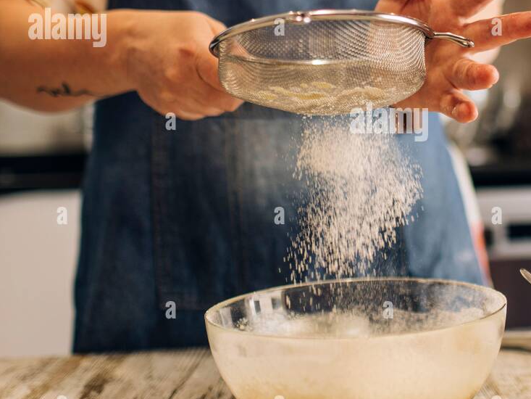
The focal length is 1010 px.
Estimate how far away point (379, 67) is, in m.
0.897
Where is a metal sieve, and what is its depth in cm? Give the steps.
Location: (326, 60)
Edge pixels: (219, 64), (473, 45)
Size in the image = sqrt((473 - 219)^2 + (64 - 45)^2) = 255 px
Real size: about 22.9 cm
Distance = focal length * real size / size in the image = 1010 * 22.9 / 255 = 90.7 cm
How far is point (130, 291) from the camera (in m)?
1.179
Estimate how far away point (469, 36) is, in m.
0.912
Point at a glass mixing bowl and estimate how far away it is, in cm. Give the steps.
Location: (358, 355)
Edge pixels: (216, 360), (499, 346)
Size in the image = sqrt((499 - 216)^2 + (360 - 346)^2) = 283 px
Real size: about 21.0 cm
Distance = focal length * real size / size in the image = 1010 * 21.0 / 283 = 74.9 cm
